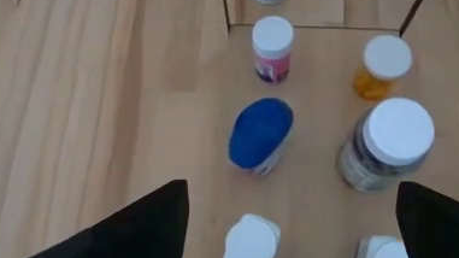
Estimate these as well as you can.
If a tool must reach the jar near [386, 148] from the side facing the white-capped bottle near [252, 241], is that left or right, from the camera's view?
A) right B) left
B
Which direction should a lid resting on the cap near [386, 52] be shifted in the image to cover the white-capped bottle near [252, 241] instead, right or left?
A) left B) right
A
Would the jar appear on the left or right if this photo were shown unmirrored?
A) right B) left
A
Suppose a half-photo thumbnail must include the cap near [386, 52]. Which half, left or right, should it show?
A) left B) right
B
